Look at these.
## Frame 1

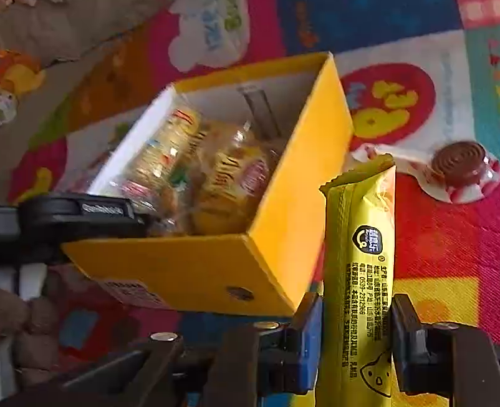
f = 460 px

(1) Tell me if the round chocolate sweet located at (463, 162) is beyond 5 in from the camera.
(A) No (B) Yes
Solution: (B)
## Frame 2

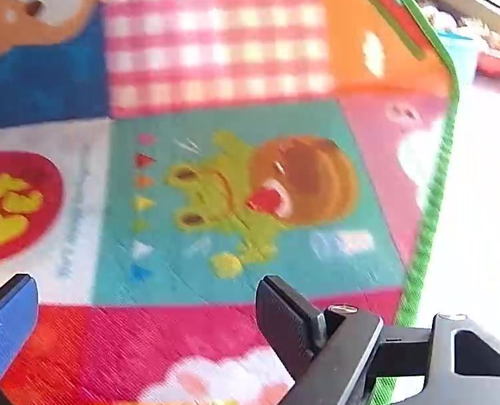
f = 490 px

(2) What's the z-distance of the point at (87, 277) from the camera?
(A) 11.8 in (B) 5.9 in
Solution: (A)
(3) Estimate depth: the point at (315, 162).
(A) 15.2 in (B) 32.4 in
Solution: (A)
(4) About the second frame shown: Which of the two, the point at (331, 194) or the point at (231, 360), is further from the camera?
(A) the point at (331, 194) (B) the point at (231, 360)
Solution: (A)
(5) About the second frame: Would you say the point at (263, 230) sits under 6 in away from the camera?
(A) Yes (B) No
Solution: (B)
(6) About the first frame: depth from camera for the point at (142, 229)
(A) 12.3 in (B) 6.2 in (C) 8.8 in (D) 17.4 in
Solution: (A)
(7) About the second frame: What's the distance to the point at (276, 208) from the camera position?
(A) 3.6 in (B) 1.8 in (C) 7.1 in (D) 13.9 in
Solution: (D)
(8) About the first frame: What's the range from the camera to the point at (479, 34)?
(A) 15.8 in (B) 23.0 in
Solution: (A)
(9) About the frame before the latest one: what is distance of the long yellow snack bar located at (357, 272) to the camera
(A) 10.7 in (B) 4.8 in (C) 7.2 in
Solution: (B)
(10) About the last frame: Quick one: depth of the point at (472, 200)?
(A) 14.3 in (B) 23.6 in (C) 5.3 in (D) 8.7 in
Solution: (A)
